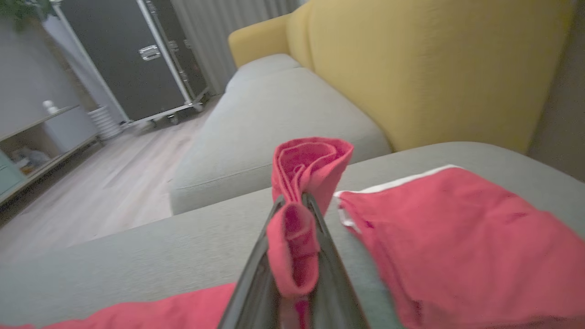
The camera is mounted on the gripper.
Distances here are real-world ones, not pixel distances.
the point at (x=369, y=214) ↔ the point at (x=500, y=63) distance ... 42.3 cm
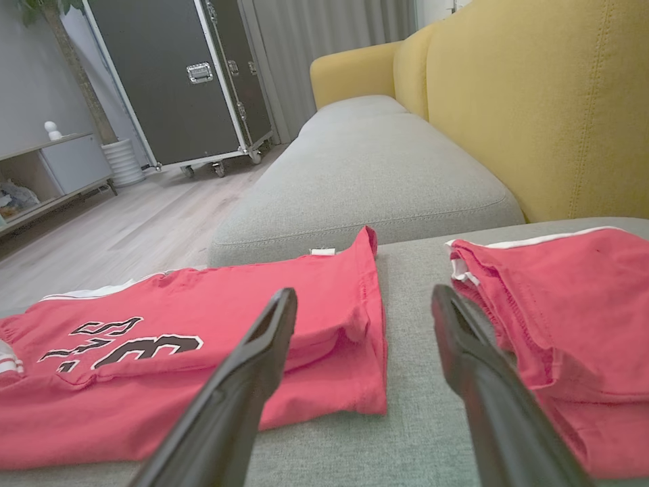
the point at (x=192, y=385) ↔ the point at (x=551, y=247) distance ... 26.7 cm
